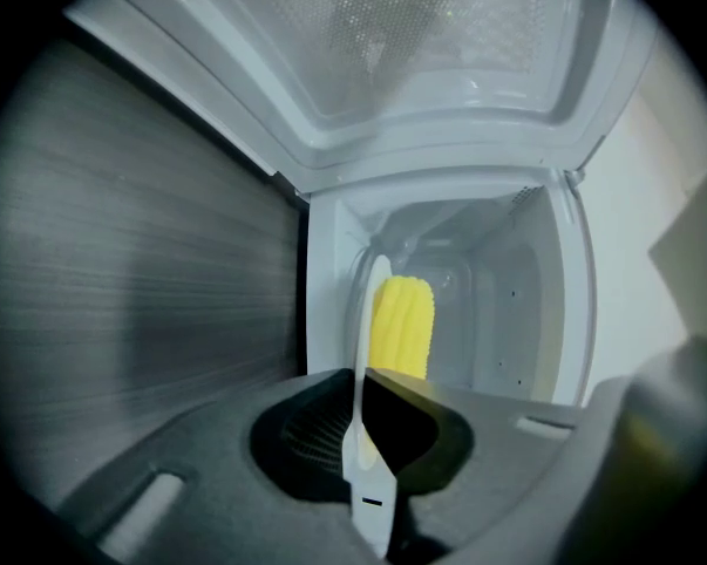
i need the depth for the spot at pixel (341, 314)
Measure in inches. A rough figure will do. The spot at pixel (341, 314) sits about 6 in away.
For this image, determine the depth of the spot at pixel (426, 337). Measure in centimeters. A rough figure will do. Maybe 13 cm.
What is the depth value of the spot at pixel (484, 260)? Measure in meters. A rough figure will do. About 0.26 m from the camera.
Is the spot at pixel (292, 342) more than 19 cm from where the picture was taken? no
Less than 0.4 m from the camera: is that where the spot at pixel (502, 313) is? yes
